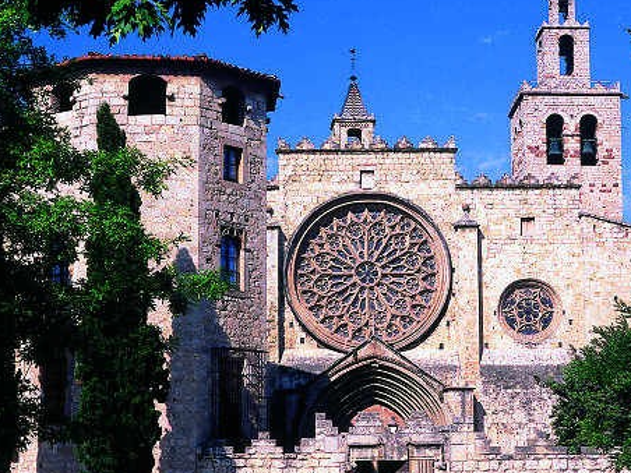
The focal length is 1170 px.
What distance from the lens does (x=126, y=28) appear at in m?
8.71

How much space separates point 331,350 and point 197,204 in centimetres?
960

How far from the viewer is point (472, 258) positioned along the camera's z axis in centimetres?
3650

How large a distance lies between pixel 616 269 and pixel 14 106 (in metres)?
22.0

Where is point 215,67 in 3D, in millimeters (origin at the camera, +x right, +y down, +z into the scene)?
(-2490, -4218, 29199)

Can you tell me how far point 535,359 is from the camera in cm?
3585

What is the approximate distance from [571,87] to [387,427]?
723 inches

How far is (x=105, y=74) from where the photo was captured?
28976 millimetres

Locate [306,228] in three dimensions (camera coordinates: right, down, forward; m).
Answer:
(-0.29, -0.27, 37.04)

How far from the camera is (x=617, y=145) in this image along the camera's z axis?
40.1 m

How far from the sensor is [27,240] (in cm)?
2019

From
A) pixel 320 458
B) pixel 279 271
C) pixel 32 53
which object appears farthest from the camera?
pixel 279 271

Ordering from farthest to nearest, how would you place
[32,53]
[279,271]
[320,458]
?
[279,271] → [320,458] → [32,53]

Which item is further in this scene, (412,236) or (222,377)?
(412,236)

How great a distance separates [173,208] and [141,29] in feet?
64.8

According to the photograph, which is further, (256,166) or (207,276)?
(256,166)

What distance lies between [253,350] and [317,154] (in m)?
10.2

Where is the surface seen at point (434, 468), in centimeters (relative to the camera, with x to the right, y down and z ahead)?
(273, 530, 2662)

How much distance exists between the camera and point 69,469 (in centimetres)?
2715

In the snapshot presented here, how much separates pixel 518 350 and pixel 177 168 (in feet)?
43.8

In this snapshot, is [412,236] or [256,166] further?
[412,236]

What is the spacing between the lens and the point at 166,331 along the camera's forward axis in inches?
1079

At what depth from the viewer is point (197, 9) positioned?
30.3 feet
